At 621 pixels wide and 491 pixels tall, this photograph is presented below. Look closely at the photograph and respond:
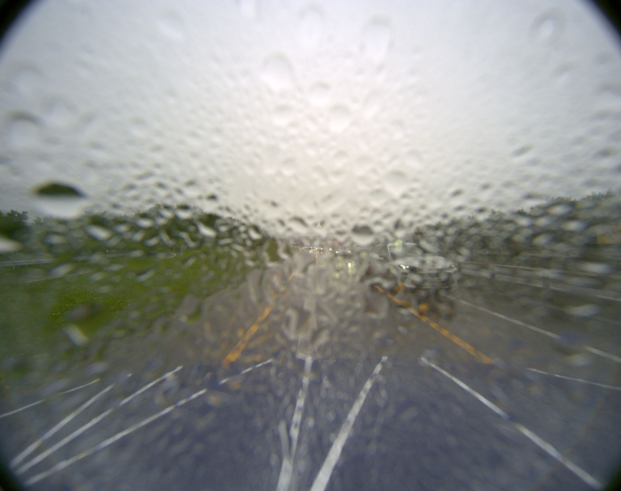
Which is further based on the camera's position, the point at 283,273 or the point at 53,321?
the point at 283,273

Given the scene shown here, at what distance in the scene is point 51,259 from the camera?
823 inches

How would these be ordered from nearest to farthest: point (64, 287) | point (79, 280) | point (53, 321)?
point (53, 321), point (64, 287), point (79, 280)

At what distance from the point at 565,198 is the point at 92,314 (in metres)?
54.3

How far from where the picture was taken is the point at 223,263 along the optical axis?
67.4ft

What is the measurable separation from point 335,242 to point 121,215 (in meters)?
66.8

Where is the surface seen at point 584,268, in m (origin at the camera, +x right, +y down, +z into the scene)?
(13.08, 1.01, 10.45)

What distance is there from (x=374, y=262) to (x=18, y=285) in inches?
551

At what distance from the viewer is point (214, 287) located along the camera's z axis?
27.8ft

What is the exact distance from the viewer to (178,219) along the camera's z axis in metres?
58.9

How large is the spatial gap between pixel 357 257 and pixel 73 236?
32.3 metres

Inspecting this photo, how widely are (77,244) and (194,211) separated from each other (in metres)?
50.4

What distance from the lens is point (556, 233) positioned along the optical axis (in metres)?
33.1

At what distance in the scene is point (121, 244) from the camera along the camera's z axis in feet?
199

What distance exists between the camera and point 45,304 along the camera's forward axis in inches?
262

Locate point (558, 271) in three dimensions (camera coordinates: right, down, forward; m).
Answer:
(12.79, 1.24, 11.30)

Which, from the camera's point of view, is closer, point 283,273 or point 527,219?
point 283,273

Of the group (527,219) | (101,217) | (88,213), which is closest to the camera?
(527,219)

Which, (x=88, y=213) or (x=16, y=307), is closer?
(x=16, y=307)

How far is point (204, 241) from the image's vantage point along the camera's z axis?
63657 millimetres

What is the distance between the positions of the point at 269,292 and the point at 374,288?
3.99 meters

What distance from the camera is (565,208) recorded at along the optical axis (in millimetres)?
33615

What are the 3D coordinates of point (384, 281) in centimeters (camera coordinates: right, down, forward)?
(257, 118, 771)
